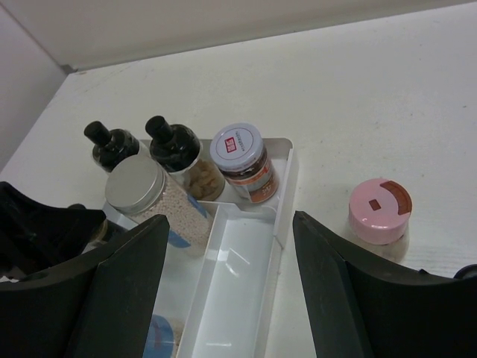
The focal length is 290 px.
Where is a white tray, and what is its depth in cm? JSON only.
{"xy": [220, 292], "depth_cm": 34.4}
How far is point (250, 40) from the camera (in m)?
0.600
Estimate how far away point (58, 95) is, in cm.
75.0
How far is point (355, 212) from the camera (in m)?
0.236
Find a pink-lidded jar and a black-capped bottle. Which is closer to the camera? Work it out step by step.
Pink-lidded jar: at (380, 201), depth ~ 23.4 cm
Black-capped bottle: at (116, 145), depth ~ 36.8 cm
Depths: 23.4 < 36.8
Closer: pink-lidded jar
